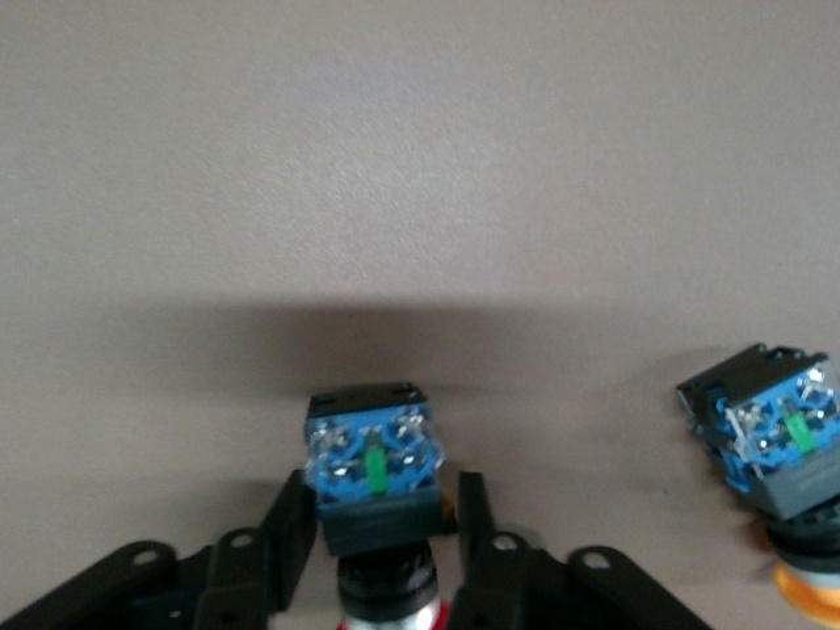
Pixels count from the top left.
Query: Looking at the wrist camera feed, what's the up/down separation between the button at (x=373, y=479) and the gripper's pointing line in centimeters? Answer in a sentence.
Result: Go 2.1 cm up.
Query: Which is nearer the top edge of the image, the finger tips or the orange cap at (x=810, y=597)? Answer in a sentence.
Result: The finger tips are nearer the top of the image than the orange cap at (x=810, y=597).
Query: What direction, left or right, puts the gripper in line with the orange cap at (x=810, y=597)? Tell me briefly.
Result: Right!
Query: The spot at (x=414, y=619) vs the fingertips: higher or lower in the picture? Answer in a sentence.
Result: The spot at (x=414, y=619) is lower in the picture.
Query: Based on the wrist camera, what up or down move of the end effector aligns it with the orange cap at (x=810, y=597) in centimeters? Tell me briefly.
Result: Roughly 2.7 cm down.
